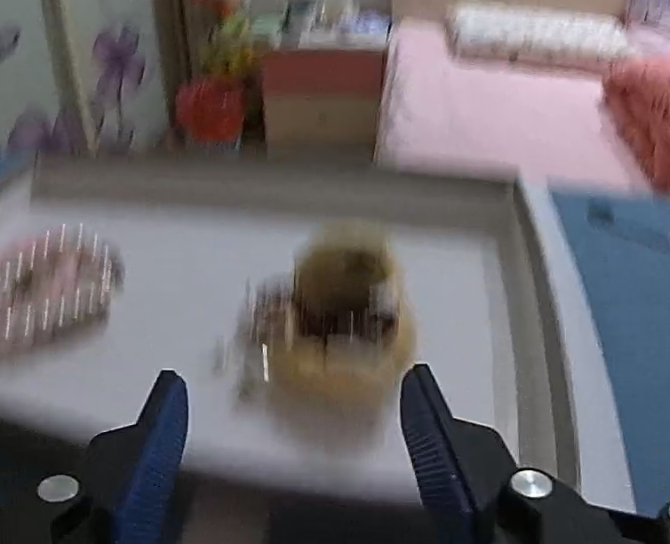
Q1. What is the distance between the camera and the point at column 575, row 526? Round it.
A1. Roughly 7 cm

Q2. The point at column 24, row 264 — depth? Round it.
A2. Roughly 25 cm

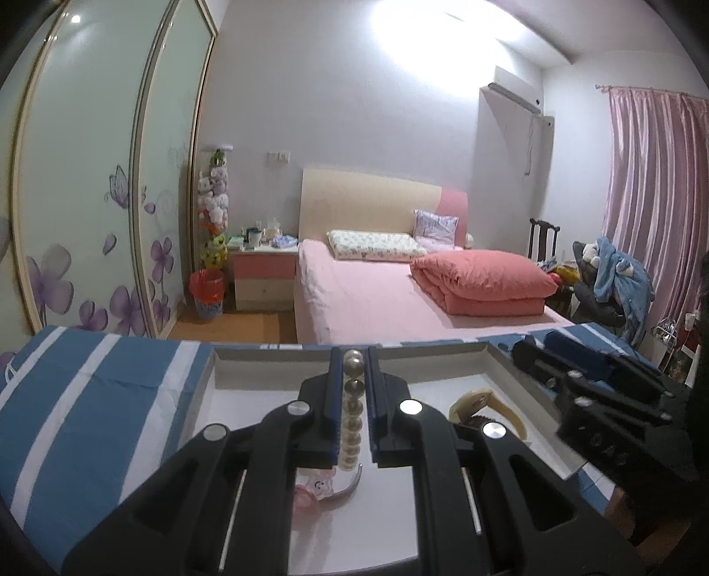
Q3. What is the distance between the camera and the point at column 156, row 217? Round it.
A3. Roughly 123 cm

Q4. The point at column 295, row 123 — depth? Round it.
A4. Roughly 179 cm

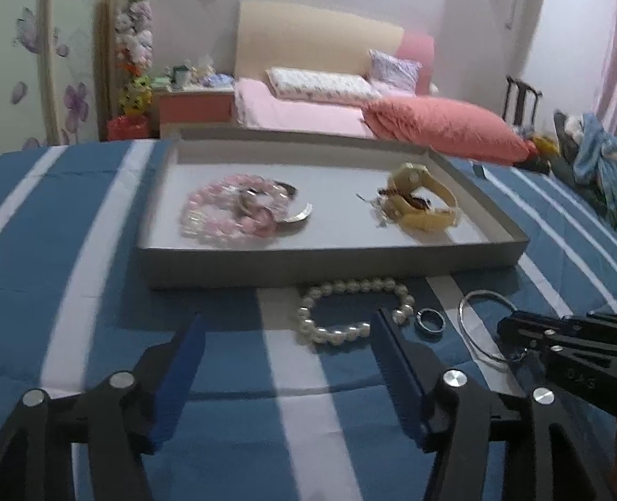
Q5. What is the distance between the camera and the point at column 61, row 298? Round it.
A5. Roughly 17 cm

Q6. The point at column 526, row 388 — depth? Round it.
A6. Roughly 17 cm

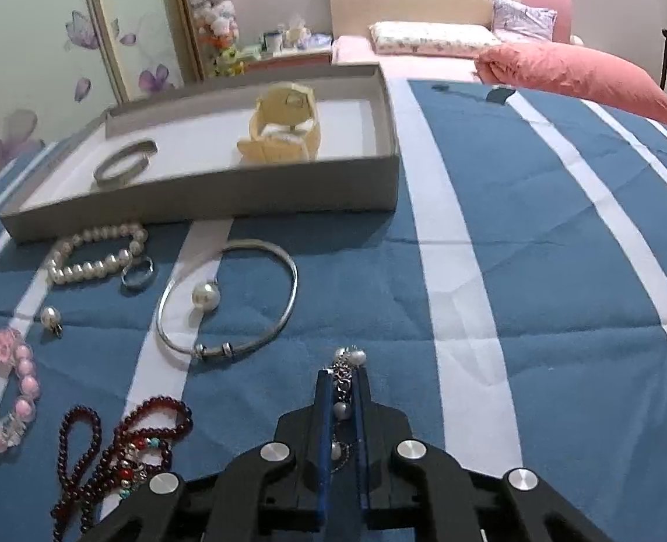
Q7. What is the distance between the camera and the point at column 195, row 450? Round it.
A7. Roughly 12 cm

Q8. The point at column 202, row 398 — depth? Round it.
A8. Roughly 13 cm

